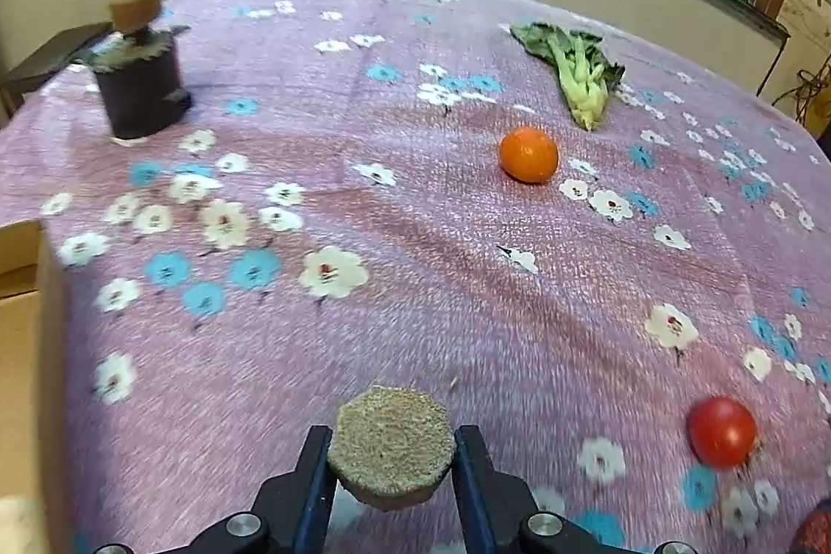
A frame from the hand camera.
i need the depth for the green leafy vegetable at pixel (x=574, y=68)
I need it in cm. Just the number.
Answer: 30.8
i need the depth for the round tan sesame cake at pixel (x=393, y=457)
I need it in cm. Just the number.
Answer: 10.2
i need the depth for the cork stopper at pixel (x=135, y=9)
I need it in cm. Just the number.
Answer: 18.4
What's the grasp width for the round tan sesame cake at pixel (x=393, y=457) in cm? Just the number.
Answer: 2.9
